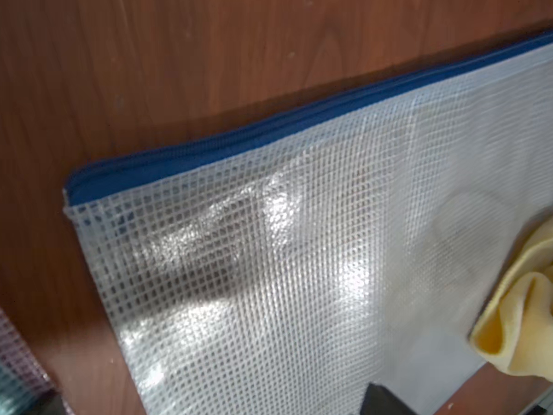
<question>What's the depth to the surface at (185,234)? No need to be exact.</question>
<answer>around 98 mm</answer>
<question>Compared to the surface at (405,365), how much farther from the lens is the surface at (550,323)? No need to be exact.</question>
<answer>around 51 mm</answer>
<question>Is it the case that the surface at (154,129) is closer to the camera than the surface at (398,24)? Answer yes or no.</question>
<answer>yes</answer>
